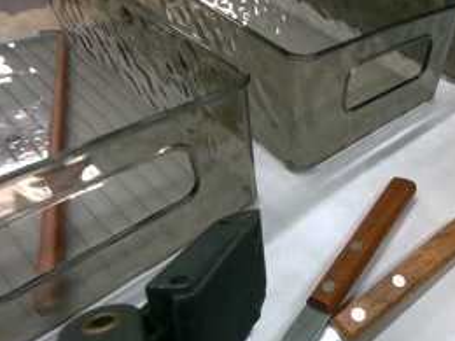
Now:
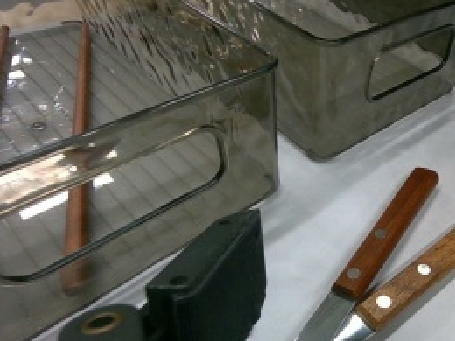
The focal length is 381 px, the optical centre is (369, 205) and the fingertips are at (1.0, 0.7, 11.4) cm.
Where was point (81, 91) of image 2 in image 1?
[58, 104]
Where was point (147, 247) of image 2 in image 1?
[124, 263]
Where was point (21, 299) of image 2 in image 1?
out of view
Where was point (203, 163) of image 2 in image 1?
[182, 176]
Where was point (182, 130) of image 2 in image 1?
[158, 147]
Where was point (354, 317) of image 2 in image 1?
[329, 330]
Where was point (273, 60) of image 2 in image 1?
[245, 77]
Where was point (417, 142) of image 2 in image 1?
[396, 151]
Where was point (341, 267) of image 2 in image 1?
[317, 280]
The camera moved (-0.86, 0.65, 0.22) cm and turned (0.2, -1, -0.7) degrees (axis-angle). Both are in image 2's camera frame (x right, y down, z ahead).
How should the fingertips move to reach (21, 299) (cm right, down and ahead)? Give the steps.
Match in image 1: out of view, so can't triangulate
Depth ≈ 13.0 cm
Right of the camera ≈ -12.0 cm
Down from the camera ≈ 3.3 cm
From the fingertips = (right, down, depth) - fingertips = (-12.0, 3.3, 13.0) - (1.0, 0.7, 11.4) = (-13.0, 2.6, 1.6) cm
Would closing now pinch that exact spot? no
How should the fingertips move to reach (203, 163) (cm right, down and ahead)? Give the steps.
Match in image 1: (182, 176)
Lens distortion: small, but there's too little parallax to triangulate reliably
Depth ≈ 20.0 cm
Right of the camera = (x - centre x) · depth / focal length = (203 - 369) · 20.0 / 381 = -8.7 cm
Down from the camera = (y - centre y) · depth / focal length = (163 - 205) · 20.0 / 381 = -2.2 cm
From the fingertips = (right, down, depth) - fingertips = (-8.7, -2.2, 20.0) - (1.0, 0.7, 11.4) = (-9.7, -2.9, 8.6) cm
Would closing now pinch that exact spot? no
